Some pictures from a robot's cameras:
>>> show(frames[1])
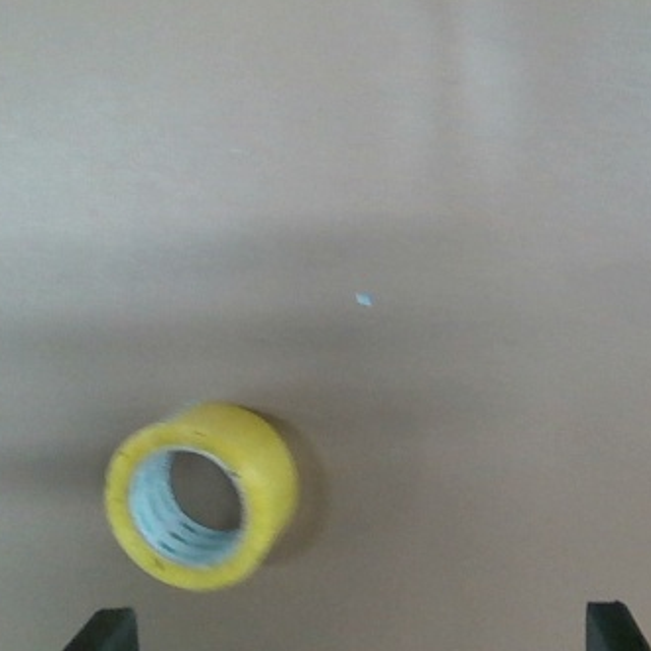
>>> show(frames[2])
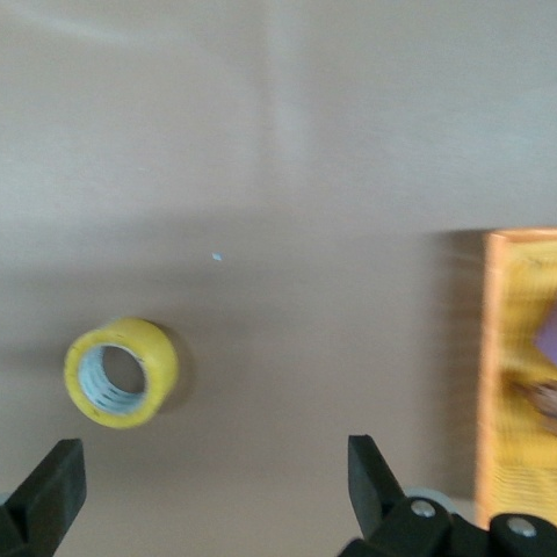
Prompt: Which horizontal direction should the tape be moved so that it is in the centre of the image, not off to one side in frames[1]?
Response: right

